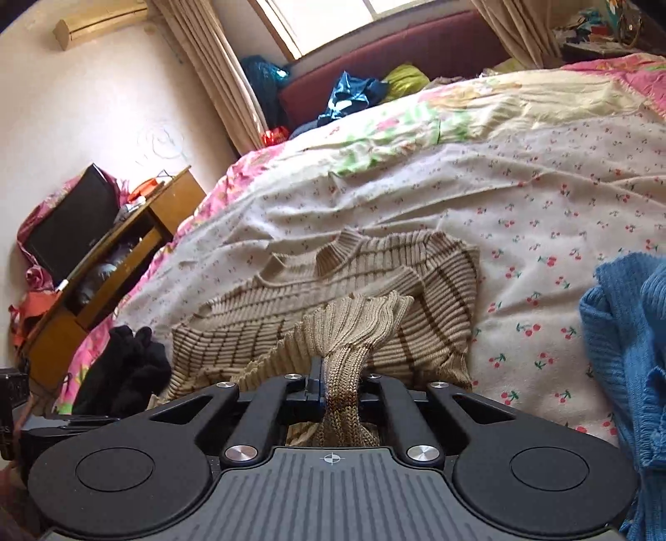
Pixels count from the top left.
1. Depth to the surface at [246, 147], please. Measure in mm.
2310 mm
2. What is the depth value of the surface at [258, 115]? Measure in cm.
212.2 cm
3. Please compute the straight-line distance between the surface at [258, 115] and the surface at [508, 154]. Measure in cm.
225.2 cm
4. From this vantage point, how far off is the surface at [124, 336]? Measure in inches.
15.7 in
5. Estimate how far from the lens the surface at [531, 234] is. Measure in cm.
27.7 cm
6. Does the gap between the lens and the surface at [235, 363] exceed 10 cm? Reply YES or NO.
YES
